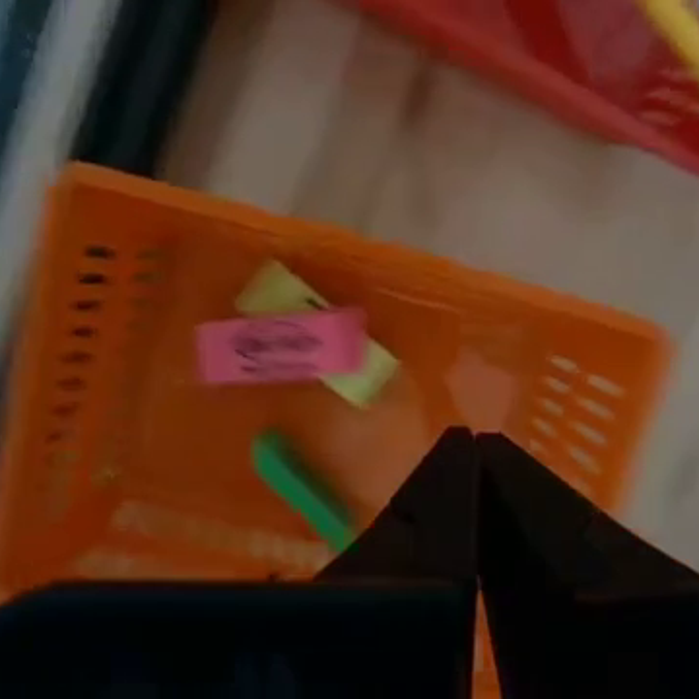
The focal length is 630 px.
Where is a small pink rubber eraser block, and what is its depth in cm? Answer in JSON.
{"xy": [272, 348], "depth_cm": 17.9}
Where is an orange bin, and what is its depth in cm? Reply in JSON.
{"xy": [131, 498], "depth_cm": 20.3}
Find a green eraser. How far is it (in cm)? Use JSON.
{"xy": [280, 468], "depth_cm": 19.2}
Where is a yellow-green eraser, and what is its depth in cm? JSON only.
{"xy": [276, 292], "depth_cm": 19.1}
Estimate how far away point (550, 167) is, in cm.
19.7
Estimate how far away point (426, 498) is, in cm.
7.8
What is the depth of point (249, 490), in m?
0.21
